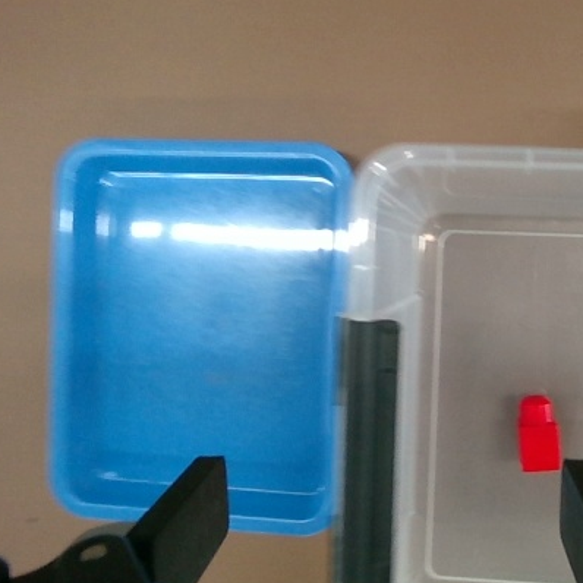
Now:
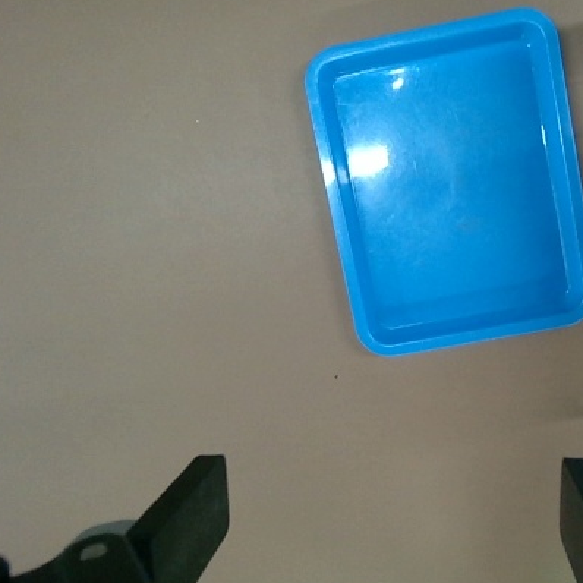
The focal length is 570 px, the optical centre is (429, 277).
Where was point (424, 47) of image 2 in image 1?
[203, 162]
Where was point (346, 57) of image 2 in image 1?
[110, 156]
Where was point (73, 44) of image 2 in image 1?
out of view
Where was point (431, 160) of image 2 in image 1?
[192, 291]
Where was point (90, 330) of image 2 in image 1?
out of view
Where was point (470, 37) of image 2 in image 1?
[258, 163]
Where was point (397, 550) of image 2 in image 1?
out of view
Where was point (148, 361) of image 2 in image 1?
out of view
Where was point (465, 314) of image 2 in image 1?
hidden
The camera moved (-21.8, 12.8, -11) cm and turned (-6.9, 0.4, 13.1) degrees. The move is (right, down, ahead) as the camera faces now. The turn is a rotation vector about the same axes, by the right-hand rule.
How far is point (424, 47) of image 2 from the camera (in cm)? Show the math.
In image 1: (203, 162)
Lens distortion: small
With the camera's turn undone = (203, 162) rotated by (6.9, -0.4, -13.1) degrees = (164, 146)
Disparity in x = 164 - 424 = -260 px
Pixels from centre = 164 - 429 = -265 px
Depth = (focal length * move right - pixels from centre * move ahead) / disparity = (570 * (-21.8) - (-265) * (-11)) / (-260) = (-12426 - 2915) / (-260) = -15341 / (-260) = 59.0 cm
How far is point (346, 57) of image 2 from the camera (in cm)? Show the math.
In image 1: (110, 156)
Lens distortion: small
With the camera's turn undone = (110, 156) rotated by (6.9, -0.4, -13.1) degrees = (69, 162)
Disparity in x = 69 - 346 = -277 px
Pixels from centre = 69 - 429 = -360 px
Depth = (focal length * move right - pixels from centre * move ahead) / disparity = (570 * (-21.8) - (-360) * (-11)) / (-277) = (-12426 - 3960) / (-277) = -16386 / (-277) = 59.2 cm
